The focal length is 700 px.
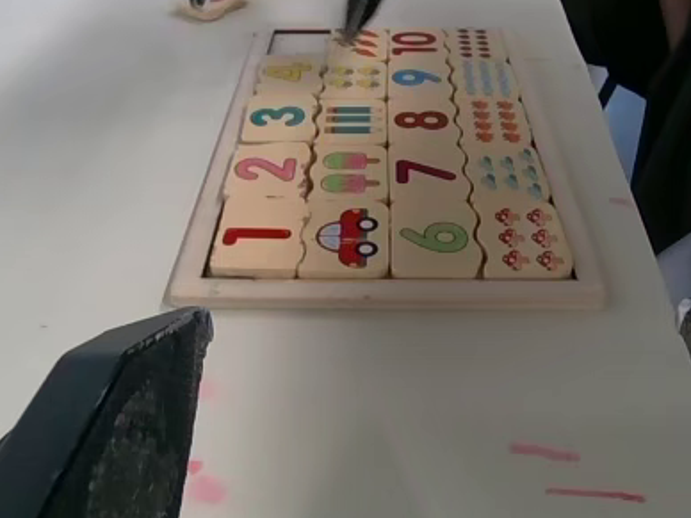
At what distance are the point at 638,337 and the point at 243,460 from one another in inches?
4.62

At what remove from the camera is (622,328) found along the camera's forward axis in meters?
0.204

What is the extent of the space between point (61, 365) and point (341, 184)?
18.8 centimetres

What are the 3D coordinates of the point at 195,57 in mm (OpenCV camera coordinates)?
(-73, -98, 343)

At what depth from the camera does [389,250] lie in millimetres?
229

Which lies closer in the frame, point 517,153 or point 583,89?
point 517,153

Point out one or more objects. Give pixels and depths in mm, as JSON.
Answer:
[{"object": "board", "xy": [383, 296], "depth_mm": 214}]

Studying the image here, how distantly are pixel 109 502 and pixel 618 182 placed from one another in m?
0.238

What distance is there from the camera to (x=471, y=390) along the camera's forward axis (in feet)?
0.617

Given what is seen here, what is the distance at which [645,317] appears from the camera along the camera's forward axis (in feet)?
0.679

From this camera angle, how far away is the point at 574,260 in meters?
0.225

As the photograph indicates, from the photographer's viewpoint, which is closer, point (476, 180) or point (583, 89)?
point (476, 180)

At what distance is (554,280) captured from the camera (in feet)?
0.718

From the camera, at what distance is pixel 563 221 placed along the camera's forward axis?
0.240 metres

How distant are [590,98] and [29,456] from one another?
297 millimetres

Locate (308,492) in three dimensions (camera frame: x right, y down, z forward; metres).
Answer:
(-0.008, 0.055, 0.167)

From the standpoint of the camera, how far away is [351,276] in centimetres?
22.0

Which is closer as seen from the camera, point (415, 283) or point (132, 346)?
point (132, 346)
